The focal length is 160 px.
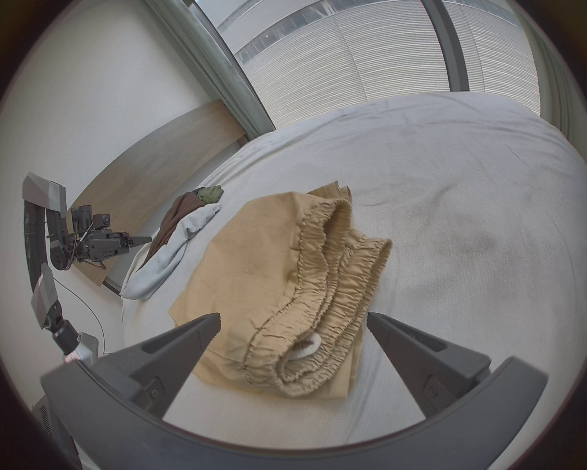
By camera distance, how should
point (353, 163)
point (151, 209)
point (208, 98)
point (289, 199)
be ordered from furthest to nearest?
1. point (208, 98)
2. point (151, 209)
3. point (353, 163)
4. point (289, 199)

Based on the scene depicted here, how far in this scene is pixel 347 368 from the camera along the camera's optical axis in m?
0.090

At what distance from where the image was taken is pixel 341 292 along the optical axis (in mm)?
114

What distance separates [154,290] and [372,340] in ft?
1.565

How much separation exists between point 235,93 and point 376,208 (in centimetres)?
135.7

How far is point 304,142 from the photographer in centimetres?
49.4

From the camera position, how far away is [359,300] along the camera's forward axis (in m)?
0.107

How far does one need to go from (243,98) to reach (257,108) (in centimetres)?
13.4

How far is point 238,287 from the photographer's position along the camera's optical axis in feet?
0.566

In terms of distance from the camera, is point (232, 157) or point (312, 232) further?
point (232, 157)

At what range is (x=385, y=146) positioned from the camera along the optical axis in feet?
0.873

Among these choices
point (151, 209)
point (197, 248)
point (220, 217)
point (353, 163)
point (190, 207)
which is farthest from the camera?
point (151, 209)

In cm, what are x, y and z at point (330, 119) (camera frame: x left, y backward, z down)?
(-17.5, -62.2, -53.6)

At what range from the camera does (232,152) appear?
1167 mm

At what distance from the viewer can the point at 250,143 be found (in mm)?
1101

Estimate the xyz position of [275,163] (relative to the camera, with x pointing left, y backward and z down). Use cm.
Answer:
(5.4, -47.0, -22.6)

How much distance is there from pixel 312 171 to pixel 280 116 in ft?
3.711

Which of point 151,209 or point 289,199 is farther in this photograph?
point 151,209

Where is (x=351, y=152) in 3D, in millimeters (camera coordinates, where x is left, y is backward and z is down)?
(-125, -305, -177)

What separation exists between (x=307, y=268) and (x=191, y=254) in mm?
339

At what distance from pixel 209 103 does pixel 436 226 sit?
1516mm

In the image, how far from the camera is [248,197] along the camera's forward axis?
0.385 m

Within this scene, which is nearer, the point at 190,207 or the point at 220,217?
the point at 220,217
